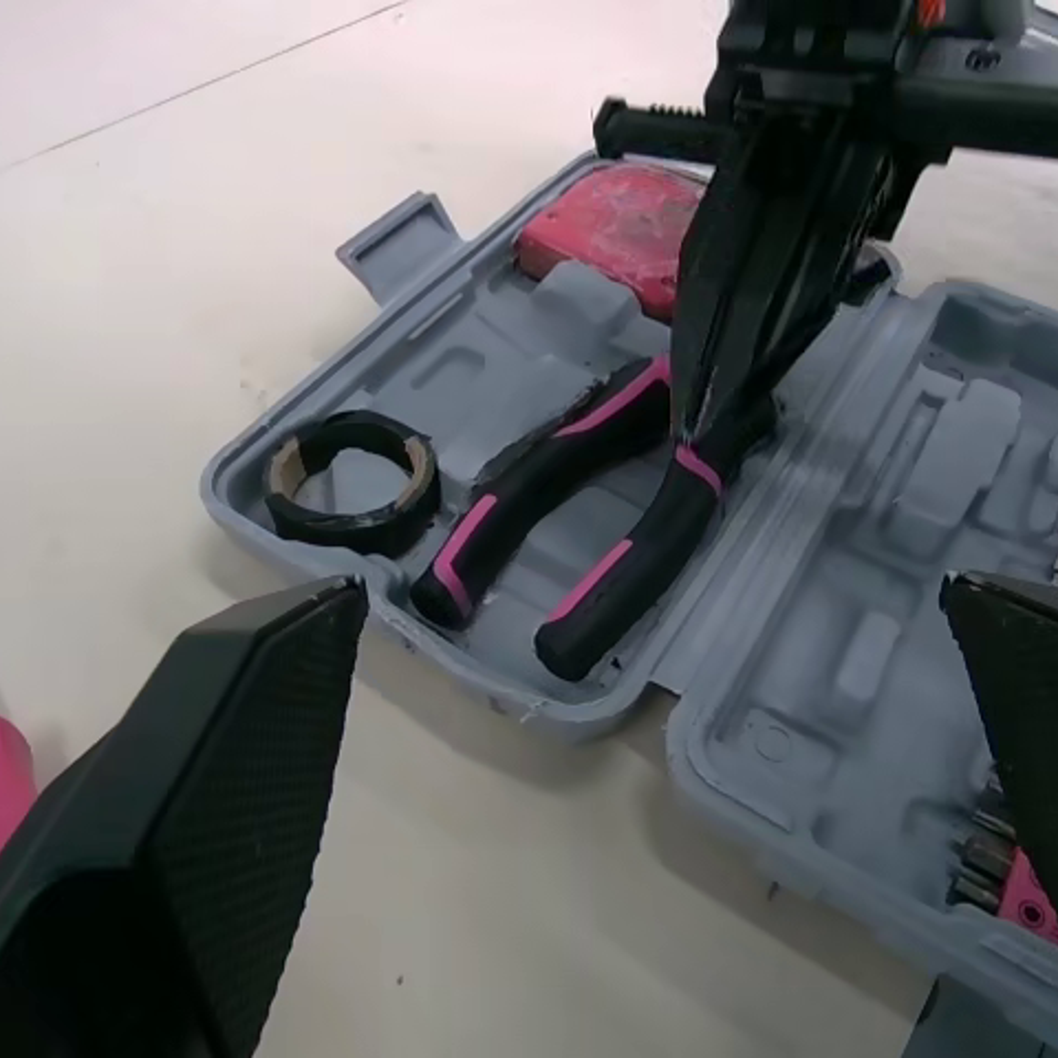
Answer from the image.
Q1. What's the grasp width for the black tape roll? No need to be exact.
A1. Something like 4 centimeters.

Q2. i need the depth for the black-and-pink pliers
No need to be exact.
A2. That's 19 centimeters.

Q3. Compute the depth of the red tape measure in camera coordinates. No need to be exact.
A3. About 29 centimeters.

